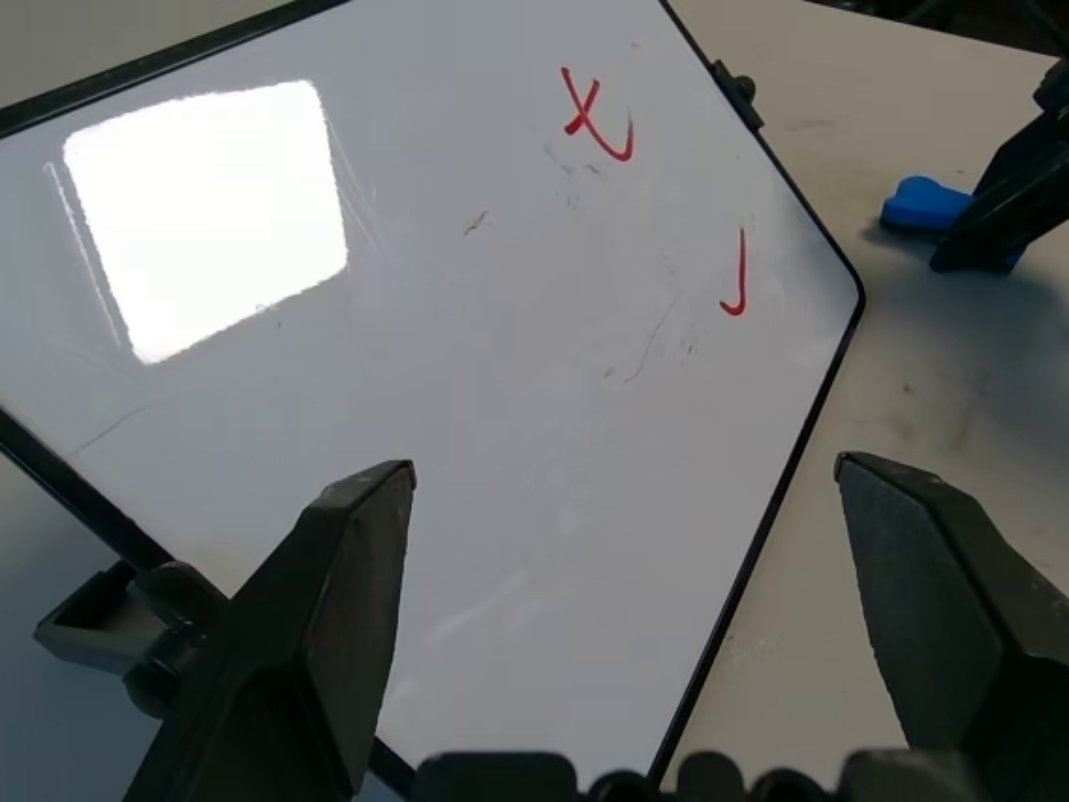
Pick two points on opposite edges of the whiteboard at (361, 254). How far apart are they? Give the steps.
Physical span ≈ 20.7 cm
Edges: (133, 85), (757, 550)
Span in the image = √((757 - 133)² + (550 - 85)²) = 778 px
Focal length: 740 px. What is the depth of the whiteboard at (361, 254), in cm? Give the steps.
Depth = focal length × physical span / span in the image = 740 × 20.7 / 778 = 19.7 cm
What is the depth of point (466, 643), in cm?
16.9
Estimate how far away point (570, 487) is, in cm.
20.1
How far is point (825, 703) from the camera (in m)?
0.206
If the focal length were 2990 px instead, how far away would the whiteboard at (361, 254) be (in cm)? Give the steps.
Depth = focal length × physical span / span in the image = 2990 × 20.7 / 778 = 79.6 cm
